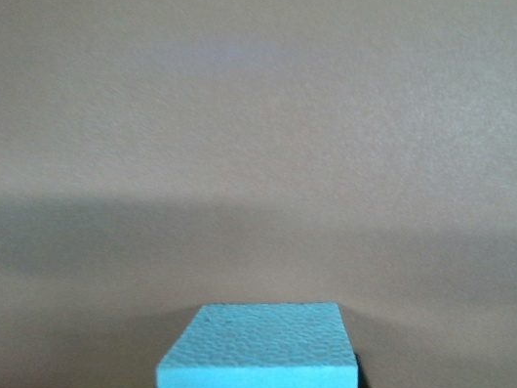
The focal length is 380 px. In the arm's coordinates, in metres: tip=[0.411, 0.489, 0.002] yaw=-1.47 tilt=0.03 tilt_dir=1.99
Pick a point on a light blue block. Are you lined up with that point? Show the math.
Light blue block: pixel (258, 379)
Spot straight below the gripper: (269, 367)
Offset right in the image ≈ 0.001 m
Offset up in the image ≈ 0.024 m, after correcting for the viewing angle (in raw pixels, the point is below the landing spot)
Image right, in the arm's axes = (cos(yaw), sin(yaw)) = (cos(-1.47), sin(-1.47)) = (0.101, -0.995)
Image up, in the arm's axes = (-sin(yaw), cos(yaw)) = (0.995, 0.101)
Move = offset right × image right + offset up × image up = 0.001 × (0.101, -0.995) + 0.024 × (0.995, 0.101) = (0.024, 0.001) m
Goal = tip + move = (0.411, 0.489) + (0.024, 0.001) = (0.435, 0.490) m
Distance to move = √(0.024² + 0.001²) = 0.024 m
Lined up (within 0.02 m)? 0.024 ≥ 0.02, so no
